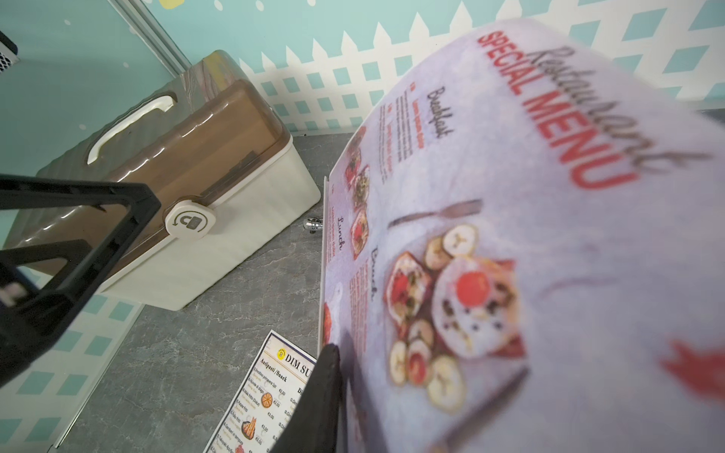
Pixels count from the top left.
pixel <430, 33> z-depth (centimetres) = 39.7
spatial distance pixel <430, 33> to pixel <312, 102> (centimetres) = 27.1
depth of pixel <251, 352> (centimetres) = 35.7
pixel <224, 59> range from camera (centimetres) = 34.9
